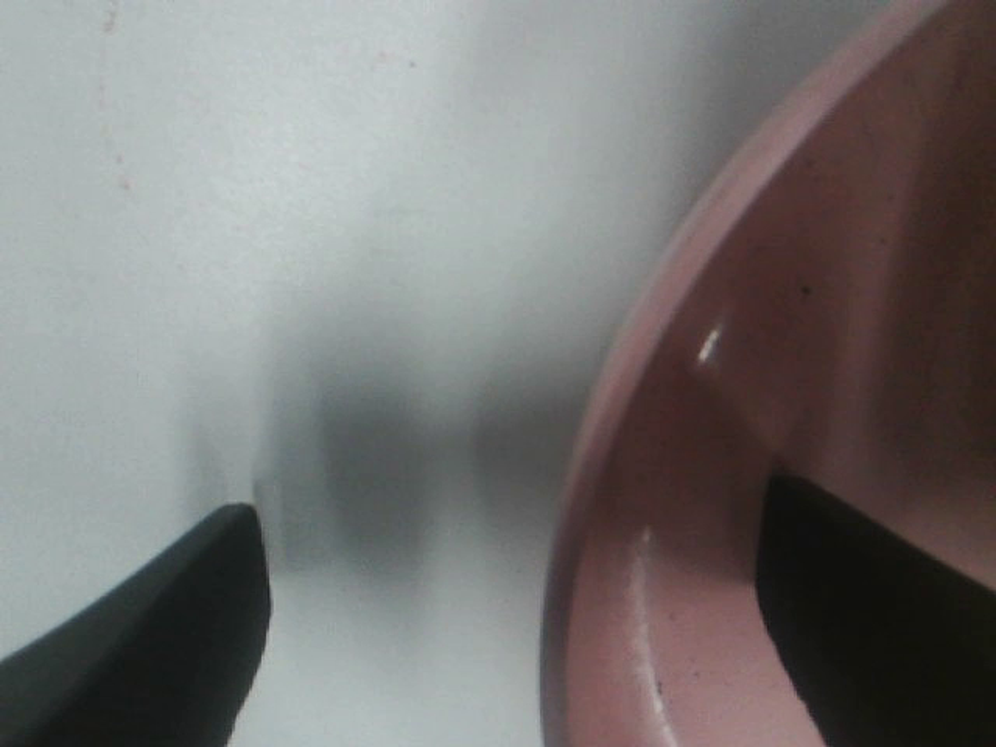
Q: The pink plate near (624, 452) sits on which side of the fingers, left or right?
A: Right, that's it.
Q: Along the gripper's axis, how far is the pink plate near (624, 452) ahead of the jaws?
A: 0.7 cm from the fingertips.
